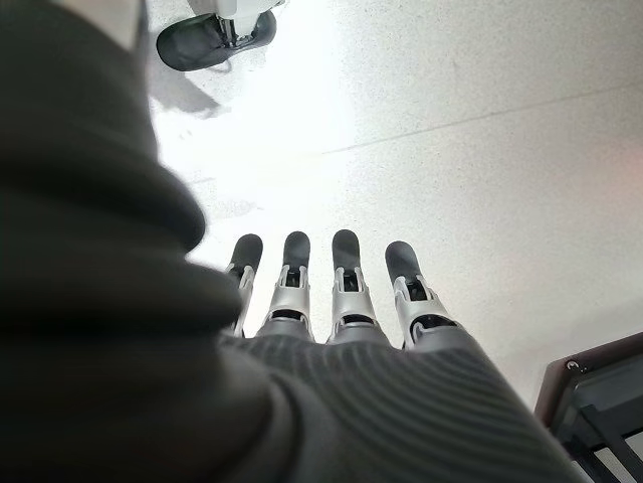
Q1. Find the depth of point (608, 423).
A1. ~775 millimeters

Q2. Which object has the greater depth, point (602, 364) or point (212, 163)?
A2. point (602, 364)

Q3. Depth to point (218, 169), please.
A3. ~544 millimeters

Q4. What's the camera depth reading for point (354, 226)?
A4. ~630 millimeters

Q5. how far is point (218, 169) from point (354, 226) in real life
A5. ~295 millimeters

